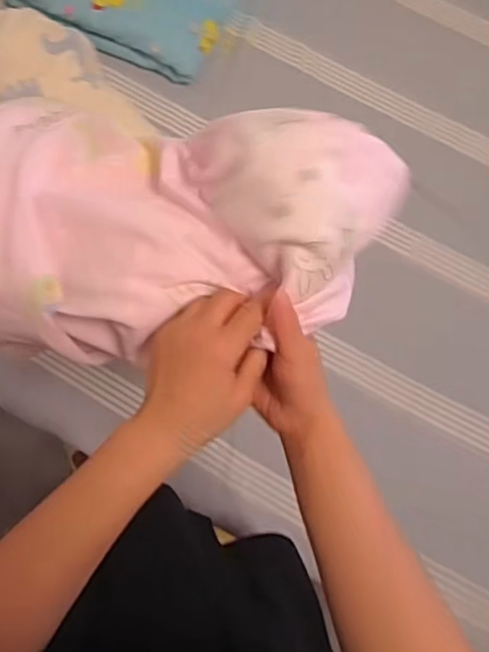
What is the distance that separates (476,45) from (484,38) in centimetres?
2.1

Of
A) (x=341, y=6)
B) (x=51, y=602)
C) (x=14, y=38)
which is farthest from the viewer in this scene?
(x=341, y=6)

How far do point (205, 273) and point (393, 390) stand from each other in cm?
65.0

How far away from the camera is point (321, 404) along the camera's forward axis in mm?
442

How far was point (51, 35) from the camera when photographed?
84.6 centimetres

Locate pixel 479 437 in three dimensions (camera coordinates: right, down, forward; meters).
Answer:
(0.352, 0.162, 0.984)

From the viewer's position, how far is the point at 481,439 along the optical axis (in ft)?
3.23

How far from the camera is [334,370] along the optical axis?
3.295ft

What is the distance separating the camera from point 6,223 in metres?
0.46

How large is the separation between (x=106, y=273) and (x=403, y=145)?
0.80 m

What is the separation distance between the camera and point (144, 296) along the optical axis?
0.44 metres

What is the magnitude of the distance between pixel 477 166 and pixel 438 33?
0.27m

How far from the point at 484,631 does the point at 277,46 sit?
1.00 m

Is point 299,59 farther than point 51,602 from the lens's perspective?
Yes

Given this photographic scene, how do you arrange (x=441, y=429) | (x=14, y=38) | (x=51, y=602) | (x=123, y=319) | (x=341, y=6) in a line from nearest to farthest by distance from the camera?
(x=51, y=602) < (x=123, y=319) < (x=14, y=38) < (x=441, y=429) < (x=341, y=6)

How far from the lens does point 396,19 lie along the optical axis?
1084 millimetres

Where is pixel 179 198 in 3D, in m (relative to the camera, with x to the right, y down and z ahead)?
(-0.055, -0.107, 0.472)

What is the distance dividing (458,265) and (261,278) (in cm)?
67.3

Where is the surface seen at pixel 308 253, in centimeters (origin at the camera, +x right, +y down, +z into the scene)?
(4.4, -5.3, 41.3)

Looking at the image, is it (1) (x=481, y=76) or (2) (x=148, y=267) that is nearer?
(2) (x=148, y=267)

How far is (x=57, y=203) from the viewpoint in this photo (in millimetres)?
467

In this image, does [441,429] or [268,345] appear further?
[441,429]

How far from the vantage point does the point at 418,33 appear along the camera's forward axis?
1089 millimetres
